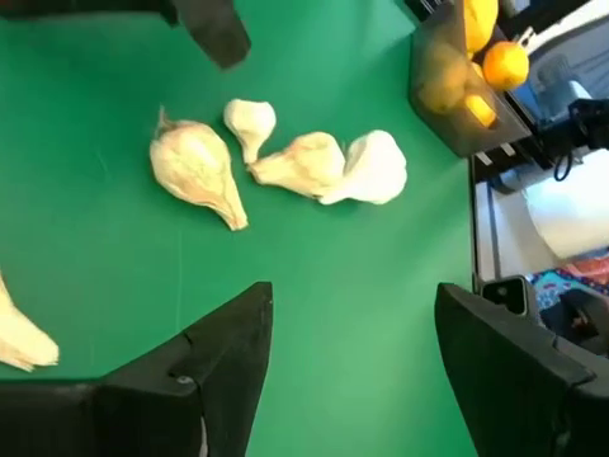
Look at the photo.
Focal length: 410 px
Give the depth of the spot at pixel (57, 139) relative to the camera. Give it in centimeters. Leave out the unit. 20.6
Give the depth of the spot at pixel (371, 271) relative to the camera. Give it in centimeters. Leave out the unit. 33.1
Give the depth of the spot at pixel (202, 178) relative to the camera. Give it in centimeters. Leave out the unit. 22.2
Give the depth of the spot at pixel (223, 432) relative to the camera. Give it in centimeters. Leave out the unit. 6.5
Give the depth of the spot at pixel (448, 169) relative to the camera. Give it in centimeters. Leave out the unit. 49.5
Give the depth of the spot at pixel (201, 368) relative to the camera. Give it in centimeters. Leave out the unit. 6.2
